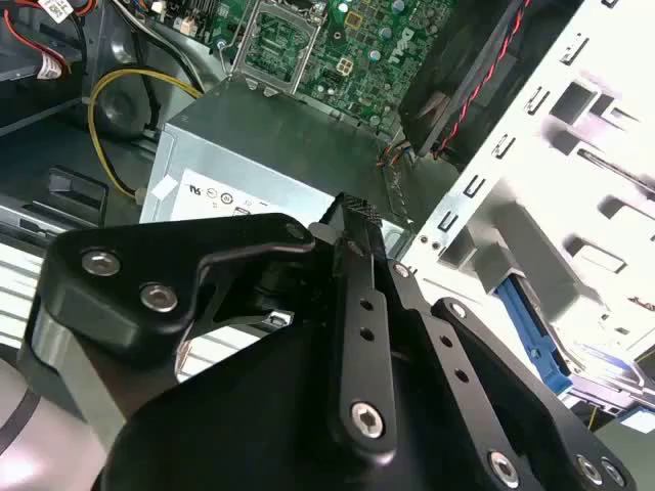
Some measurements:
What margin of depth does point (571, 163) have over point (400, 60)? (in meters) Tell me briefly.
Roughly 0.049m farther from the camera.
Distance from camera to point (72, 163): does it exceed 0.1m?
Yes.
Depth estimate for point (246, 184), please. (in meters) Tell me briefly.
That's 0.213m.
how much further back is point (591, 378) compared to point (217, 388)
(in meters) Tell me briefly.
It's 0.220m farther away.
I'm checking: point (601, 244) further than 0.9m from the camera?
No.
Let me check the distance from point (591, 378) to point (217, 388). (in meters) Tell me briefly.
It's about 0.310m.
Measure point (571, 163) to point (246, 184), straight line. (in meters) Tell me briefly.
It comes to 0.296m.
